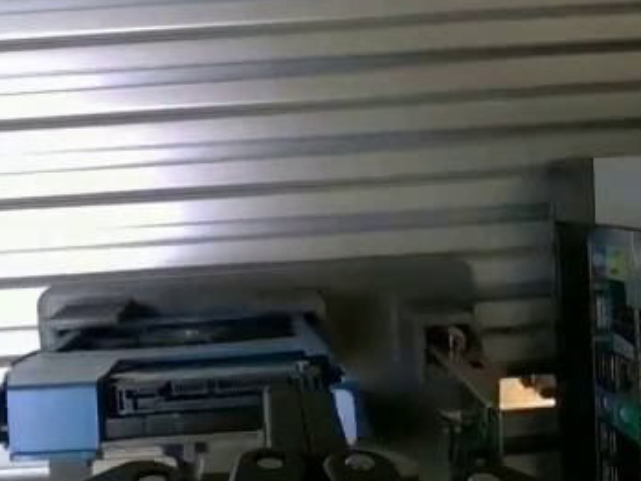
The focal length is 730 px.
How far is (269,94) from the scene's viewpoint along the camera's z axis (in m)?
0.36

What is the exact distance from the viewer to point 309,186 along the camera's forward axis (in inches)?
14.43

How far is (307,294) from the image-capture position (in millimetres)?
349

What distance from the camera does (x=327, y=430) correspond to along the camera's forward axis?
0.13m

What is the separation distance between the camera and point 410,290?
37.4 centimetres

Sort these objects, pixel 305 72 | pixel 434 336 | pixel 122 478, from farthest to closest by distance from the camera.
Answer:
pixel 305 72
pixel 434 336
pixel 122 478

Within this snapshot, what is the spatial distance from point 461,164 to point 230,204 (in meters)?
0.12

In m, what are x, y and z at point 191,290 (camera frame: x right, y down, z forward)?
(-0.065, 0.025, 0.361)

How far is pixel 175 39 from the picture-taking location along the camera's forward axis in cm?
35.3

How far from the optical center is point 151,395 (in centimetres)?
21.1

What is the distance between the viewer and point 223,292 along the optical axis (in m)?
0.36

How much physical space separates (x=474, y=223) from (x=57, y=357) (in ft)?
0.72

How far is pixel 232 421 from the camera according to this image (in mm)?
213

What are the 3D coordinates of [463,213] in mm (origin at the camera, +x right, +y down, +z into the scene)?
(72, -14, 377)

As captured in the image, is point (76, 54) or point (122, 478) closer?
point (122, 478)

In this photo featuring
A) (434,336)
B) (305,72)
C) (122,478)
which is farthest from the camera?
(305,72)

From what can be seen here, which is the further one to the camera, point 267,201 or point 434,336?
point 267,201

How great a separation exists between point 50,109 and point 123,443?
205 mm

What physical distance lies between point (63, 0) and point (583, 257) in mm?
285

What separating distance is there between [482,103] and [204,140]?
5.57 inches

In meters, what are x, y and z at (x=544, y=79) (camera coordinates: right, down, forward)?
(0.113, -0.082, 0.376)

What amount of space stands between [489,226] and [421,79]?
3.24 inches
